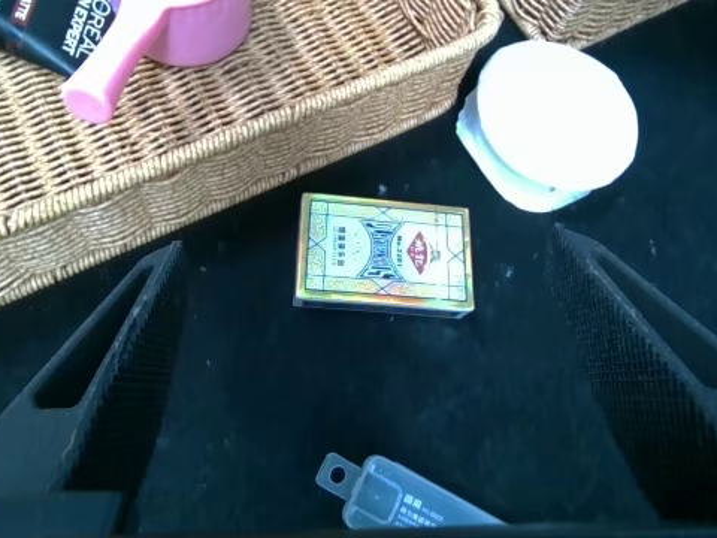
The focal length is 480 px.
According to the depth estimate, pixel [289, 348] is 25.6 cm from the camera.
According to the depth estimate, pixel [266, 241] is 27.4 cm from the camera.
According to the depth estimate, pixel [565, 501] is 25.2 cm from the camera.
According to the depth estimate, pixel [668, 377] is 8.2 cm from the camera.
